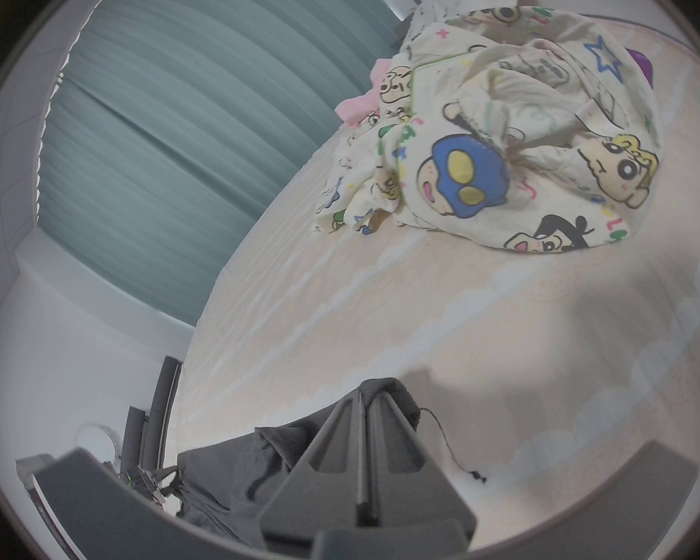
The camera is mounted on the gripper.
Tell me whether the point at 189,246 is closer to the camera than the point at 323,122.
Nope.
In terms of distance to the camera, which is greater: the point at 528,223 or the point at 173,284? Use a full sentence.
Between the point at 528,223 and the point at 173,284, the more distant from the lens is the point at 173,284.
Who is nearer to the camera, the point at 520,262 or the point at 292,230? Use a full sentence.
Weighing the point at 520,262 against the point at 292,230 for camera distance, the nearer is the point at 520,262.
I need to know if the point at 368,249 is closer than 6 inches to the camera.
Nope.
